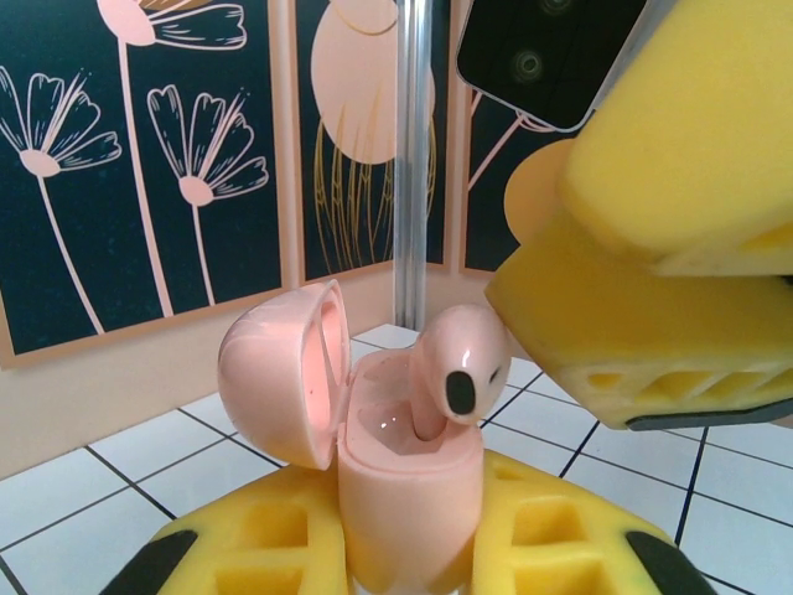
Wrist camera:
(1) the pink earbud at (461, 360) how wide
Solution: 1.5 cm
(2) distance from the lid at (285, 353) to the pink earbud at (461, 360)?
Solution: 2.6 cm
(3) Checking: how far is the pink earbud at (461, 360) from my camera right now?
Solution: 6.7 cm
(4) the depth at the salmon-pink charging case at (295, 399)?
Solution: 7.1 cm
